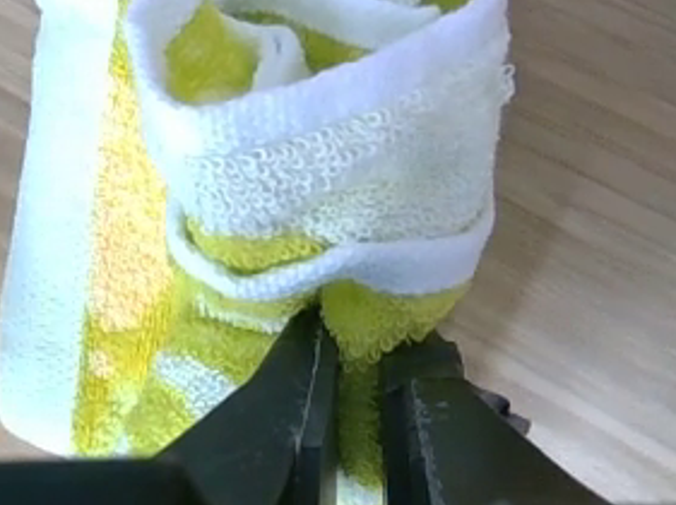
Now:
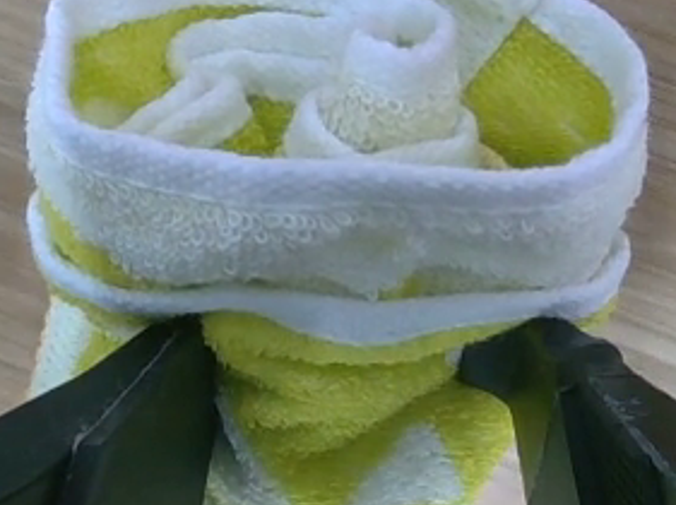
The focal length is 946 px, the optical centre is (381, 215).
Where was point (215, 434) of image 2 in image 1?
moved
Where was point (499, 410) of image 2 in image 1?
moved
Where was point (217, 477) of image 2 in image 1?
moved
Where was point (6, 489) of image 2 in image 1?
on the gripper
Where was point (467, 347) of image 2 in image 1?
moved
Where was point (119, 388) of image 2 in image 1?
on the gripper
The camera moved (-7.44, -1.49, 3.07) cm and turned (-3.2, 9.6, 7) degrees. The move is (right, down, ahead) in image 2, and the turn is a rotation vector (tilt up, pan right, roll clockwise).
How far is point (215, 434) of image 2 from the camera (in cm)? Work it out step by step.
Match in image 1: it moved, so can't triangulate
Depth ≈ 14.0 cm
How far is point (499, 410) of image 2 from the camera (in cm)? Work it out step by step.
Match in image 1: it moved, so can't triangulate
Depth ≈ 13.8 cm
